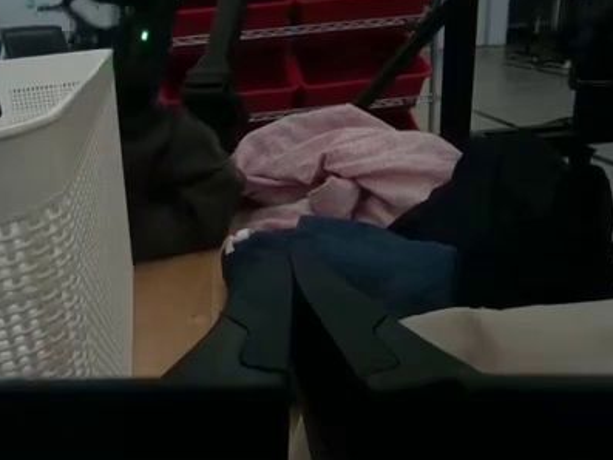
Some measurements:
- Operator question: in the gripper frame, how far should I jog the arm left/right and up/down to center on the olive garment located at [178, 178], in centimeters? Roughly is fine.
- You'd move 9 cm left and 11 cm down.
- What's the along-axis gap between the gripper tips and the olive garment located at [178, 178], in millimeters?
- Looks like 399 mm.
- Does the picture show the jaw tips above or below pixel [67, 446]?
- In the picture, the jaw tips are above pixel [67, 446].
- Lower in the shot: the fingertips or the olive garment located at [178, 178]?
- The fingertips are lower in the shot.
